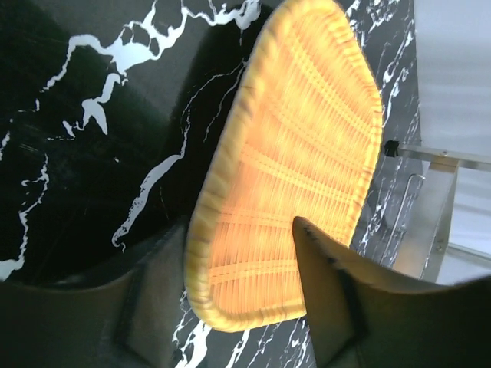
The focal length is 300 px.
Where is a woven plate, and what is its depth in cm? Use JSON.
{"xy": [297, 152], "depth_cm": 19.6}
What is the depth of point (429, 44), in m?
0.383
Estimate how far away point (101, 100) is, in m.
0.108
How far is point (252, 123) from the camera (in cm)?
13.4
